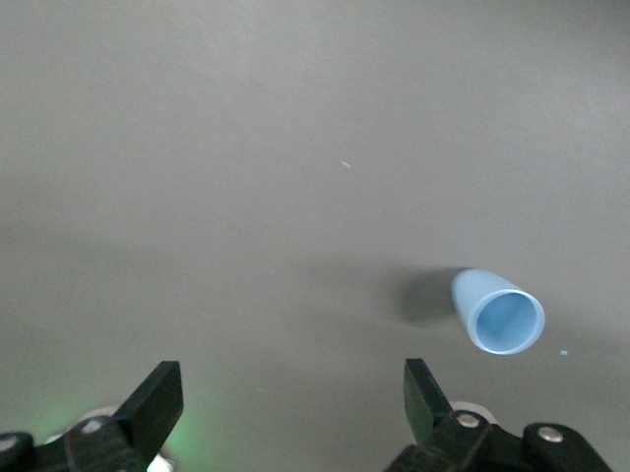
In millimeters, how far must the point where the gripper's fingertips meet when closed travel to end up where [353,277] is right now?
355

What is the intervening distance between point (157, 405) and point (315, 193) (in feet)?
1.241

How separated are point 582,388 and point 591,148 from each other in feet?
1.127

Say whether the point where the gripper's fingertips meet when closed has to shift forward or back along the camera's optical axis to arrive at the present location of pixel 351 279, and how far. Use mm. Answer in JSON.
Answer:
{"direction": "forward", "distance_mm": 351}

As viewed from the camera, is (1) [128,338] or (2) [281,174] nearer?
(2) [281,174]

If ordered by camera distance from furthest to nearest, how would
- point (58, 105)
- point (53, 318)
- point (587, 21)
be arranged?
point (53, 318)
point (58, 105)
point (587, 21)

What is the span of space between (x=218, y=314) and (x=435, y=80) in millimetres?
412

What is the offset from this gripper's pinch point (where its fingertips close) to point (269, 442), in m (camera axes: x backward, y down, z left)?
(-0.424, 0.252, 0.065)

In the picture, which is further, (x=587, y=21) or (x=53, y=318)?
(x=53, y=318)

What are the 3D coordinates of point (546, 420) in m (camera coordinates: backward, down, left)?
(-0.565, 0.269, -0.342)

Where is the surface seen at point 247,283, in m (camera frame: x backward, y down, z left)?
(-0.519, 0.059, 0.096)

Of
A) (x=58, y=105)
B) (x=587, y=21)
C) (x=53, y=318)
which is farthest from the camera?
(x=53, y=318)

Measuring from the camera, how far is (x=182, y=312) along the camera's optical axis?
533 millimetres

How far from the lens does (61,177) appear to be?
1.593 feet

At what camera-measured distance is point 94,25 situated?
1.436 ft

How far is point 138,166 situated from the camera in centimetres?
48.0

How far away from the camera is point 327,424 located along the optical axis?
0.576 m

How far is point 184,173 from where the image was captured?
1.580ft

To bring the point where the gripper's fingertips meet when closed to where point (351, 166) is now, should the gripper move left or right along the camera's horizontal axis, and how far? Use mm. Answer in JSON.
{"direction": "right", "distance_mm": 52}

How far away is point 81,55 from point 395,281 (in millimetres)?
477

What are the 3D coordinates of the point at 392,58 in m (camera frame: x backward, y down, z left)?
(-0.441, -0.212, -0.086)

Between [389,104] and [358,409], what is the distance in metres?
0.431

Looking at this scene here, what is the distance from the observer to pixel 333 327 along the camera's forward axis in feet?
1.752

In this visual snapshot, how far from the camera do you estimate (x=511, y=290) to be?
409 mm

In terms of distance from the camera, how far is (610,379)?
545 mm

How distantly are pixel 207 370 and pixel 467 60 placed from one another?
21.05 inches

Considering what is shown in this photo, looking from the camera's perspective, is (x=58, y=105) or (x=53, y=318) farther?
(x=53, y=318)
